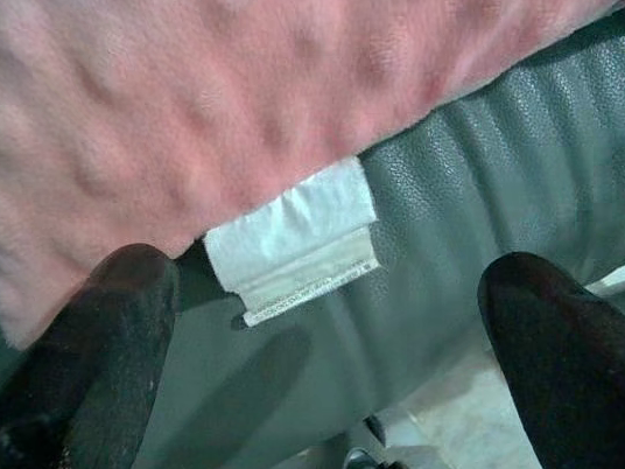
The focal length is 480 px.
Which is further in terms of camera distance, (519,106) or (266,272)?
(519,106)

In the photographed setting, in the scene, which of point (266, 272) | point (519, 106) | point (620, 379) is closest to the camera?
point (620, 379)

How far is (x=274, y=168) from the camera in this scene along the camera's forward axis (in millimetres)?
112

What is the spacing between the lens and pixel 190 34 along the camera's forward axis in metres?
0.087

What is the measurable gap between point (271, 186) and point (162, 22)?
0.044 metres

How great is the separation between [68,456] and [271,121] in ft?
0.240

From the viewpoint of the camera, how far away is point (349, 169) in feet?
0.400

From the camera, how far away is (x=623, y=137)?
173mm

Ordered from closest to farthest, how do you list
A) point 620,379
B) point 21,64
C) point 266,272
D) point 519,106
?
1. point 620,379
2. point 21,64
3. point 266,272
4. point 519,106

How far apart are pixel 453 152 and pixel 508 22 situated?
55mm

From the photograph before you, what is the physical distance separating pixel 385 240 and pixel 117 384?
0.363ft

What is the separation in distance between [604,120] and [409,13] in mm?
109

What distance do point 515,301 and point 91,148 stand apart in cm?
8.7

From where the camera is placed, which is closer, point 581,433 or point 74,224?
point 581,433

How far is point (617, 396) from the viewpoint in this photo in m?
0.062

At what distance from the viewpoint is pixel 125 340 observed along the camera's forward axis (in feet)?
0.232

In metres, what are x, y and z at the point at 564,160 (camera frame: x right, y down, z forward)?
(0.089, -0.026, 0.169)

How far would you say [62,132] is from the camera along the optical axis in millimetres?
91

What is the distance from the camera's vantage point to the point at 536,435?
82 mm

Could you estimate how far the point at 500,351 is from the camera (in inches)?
3.75

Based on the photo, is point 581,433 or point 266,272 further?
point 266,272

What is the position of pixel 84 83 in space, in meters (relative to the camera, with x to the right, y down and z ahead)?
(-0.043, -0.028, 0.087)

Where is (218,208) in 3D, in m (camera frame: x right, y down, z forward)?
(-0.022, -0.006, 0.111)
